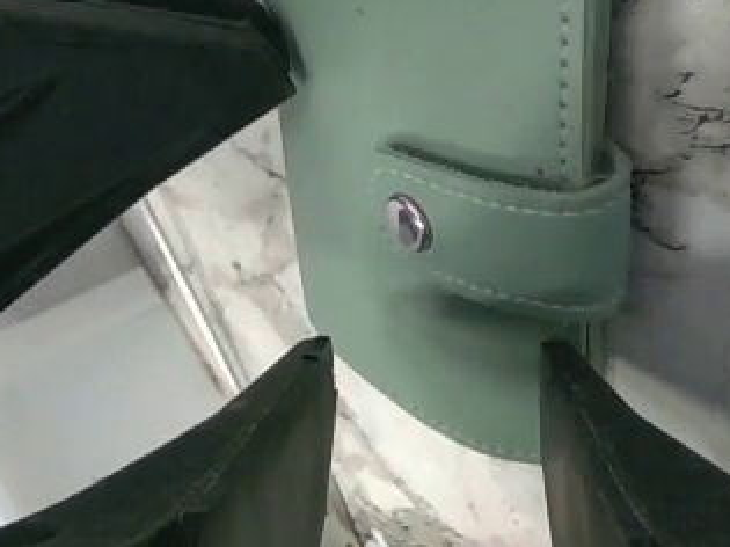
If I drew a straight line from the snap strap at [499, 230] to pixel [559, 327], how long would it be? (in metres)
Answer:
0.02
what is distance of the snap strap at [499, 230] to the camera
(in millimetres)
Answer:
129
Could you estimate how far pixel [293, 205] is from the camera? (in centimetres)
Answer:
19
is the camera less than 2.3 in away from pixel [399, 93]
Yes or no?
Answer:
no
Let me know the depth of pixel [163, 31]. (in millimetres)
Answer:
146
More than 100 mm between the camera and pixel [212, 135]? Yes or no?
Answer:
yes
